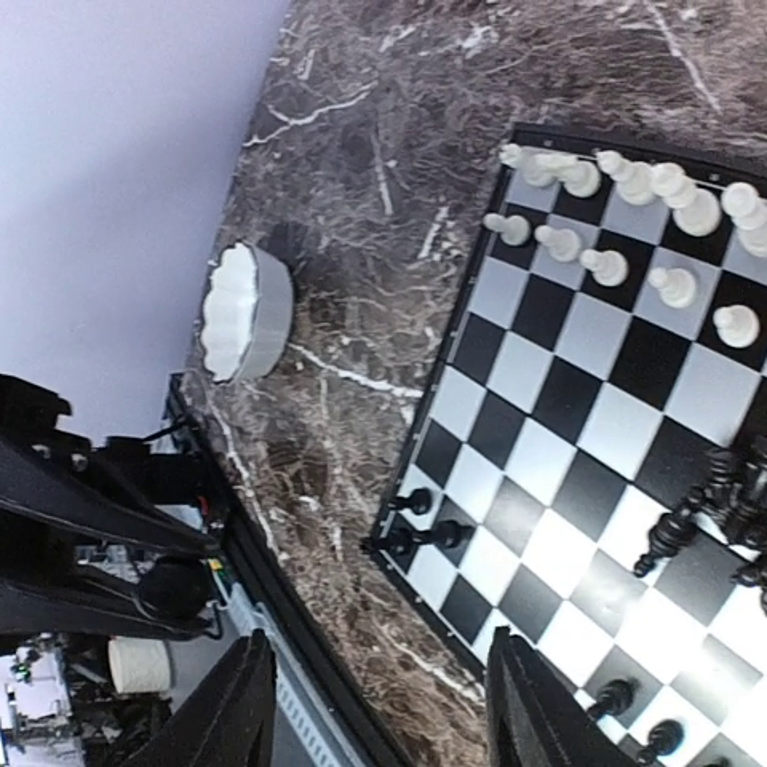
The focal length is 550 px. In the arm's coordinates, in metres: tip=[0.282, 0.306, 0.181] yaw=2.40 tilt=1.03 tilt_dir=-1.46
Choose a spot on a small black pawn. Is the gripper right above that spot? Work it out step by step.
Small black pawn: pixel (668, 734)
Where the gripper would land: (673, 555)
Error right in the image: about 0.001 m
Error up in the image: about -0.080 m
Image right, in the arm's axes = (cos(yaw), sin(yaw)) = (cos(2.40), sin(2.40)) = (-0.737, 0.675)
Image up, in the arm's axes = (-sin(yaw), cos(yaw)) = (-0.675, -0.737)
Move = error right * image right + error up * image up = 0.001 * (-0.737, 0.675) + (-0.080) * (-0.675, -0.737) = (0.053, 0.060) m
Target = tip + move = (0.282, 0.306) + (0.053, 0.060) = (0.335, 0.366) m
Distance to move = sqrt(0.053^2 + 0.060^2) = 0.080 m
Lined up (within 0.02 m)? 0.080 >= 0.02, so no
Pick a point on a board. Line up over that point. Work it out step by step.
Board: pixel (579, 398)
Where the gripper would land: (673, 555)
Error right in the image: about -0.049 m
Error up in the image: about 0.066 m
Image right, in the arm's axes = (cos(yaw), sin(yaw)) = (cos(2.40), sin(2.40)) = (-0.737, 0.675)
Image up, in the arm's axes = (-sin(yaw), cos(yaw)) = (-0.675, -0.737)
Move = error right * image right + error up * image up = -0.049 * (-0.737, 0.675) + 0.066 * (-0.675, -0.737) = (-0.008, -0.082) m
Target = tip + move = (0.282, 0.306) + (-0.008, -0.082) = (0.274, 0.224) m
Distance to move = sqrt((-0.008)^2 + (-0.082)^2) = 0.082 m
Lined up already (within 0.02 m)? 0.082 >= 0.02, so no
